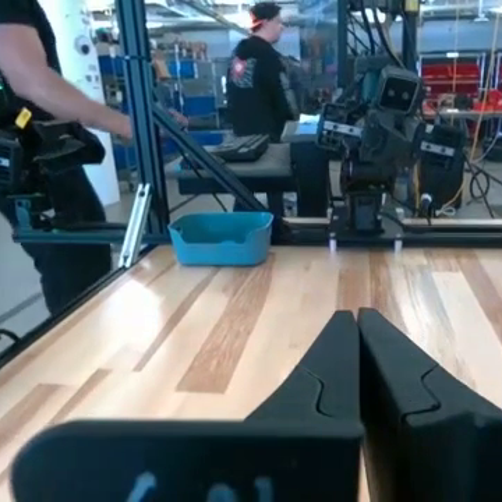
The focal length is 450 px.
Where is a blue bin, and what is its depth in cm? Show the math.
Location: (236, 250)
Edge pixels: (172, 239), (269, 239)
Size in the image = 269 - 172 = 97 px
Physical size ≈ 14.5 cm
Depth = focal length × physical size / size in the image = 450 × 14.5 / 97 = 67.3 cm
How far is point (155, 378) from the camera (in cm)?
42.2
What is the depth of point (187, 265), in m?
0.697
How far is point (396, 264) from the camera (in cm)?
68.3
